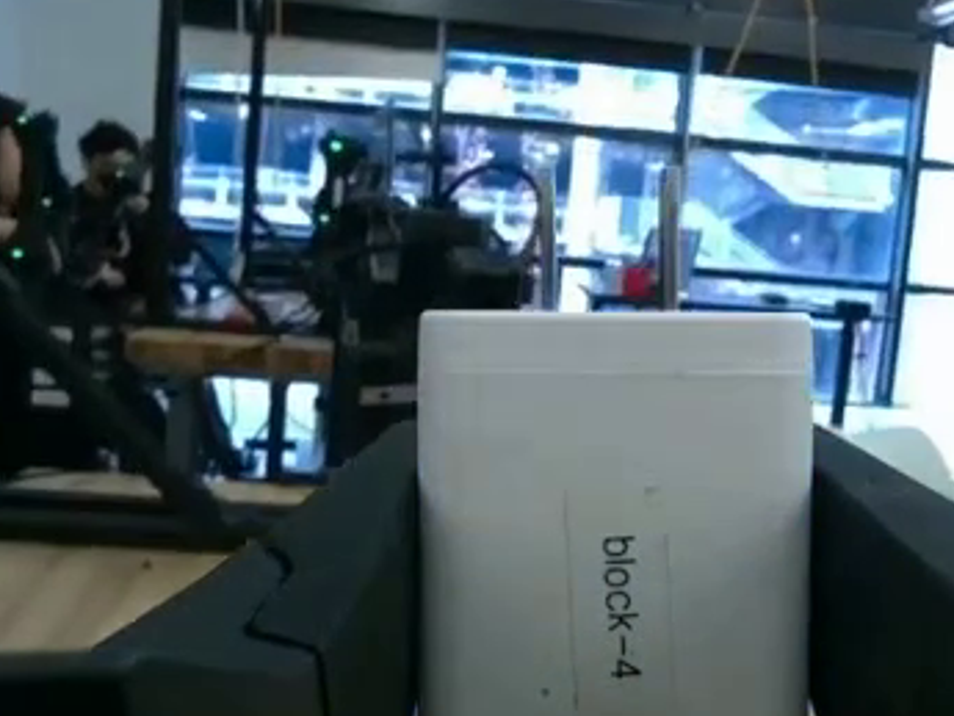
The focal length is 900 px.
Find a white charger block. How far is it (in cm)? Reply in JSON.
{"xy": [609, 421], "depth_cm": 8.6}
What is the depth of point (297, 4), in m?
4.389
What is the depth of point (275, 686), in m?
0.054
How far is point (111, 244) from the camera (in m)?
1.901
